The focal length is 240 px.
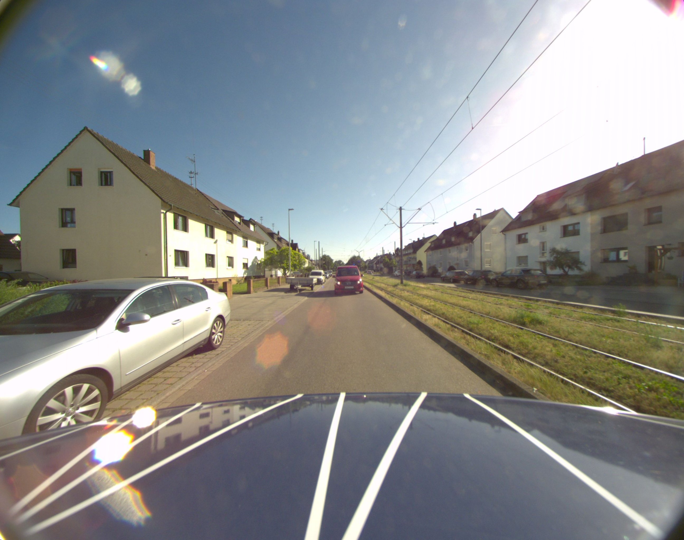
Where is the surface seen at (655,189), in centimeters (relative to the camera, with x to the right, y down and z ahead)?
(2261, -605, 1742)

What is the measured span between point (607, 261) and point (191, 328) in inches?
1206

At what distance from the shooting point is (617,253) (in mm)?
20095

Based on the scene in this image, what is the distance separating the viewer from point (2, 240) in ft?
60.6

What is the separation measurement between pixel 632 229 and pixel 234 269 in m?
35.8

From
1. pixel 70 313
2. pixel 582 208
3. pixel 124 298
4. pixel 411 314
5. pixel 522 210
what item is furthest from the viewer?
pixel 522 210

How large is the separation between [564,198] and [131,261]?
38554 millimetres

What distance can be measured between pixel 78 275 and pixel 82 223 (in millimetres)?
3487

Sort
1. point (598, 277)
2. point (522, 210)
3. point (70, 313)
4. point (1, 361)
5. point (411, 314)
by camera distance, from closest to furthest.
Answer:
point (1, 361) → point (70, 313) → point (411, 314) → point (598, 277) → point (522, 210)

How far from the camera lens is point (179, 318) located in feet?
12.5

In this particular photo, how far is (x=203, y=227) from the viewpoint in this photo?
20.8m

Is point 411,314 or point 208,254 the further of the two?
point 208,254

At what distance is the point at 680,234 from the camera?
16.1 m

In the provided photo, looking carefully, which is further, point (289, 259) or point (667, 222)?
point (289, 259)

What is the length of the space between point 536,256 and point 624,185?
9401 mm

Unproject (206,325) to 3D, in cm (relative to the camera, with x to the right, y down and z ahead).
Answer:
(-255, 99, 447)

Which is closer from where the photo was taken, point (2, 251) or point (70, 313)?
point (70, 313)

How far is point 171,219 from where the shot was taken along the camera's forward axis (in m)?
16.9

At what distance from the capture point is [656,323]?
21.5 ft

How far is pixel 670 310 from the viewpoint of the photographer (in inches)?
348

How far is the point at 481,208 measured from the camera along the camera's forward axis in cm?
2855

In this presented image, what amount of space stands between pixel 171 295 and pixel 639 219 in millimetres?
29538

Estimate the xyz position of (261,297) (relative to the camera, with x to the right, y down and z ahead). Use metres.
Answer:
(-5.18, 1.54, 15.14)
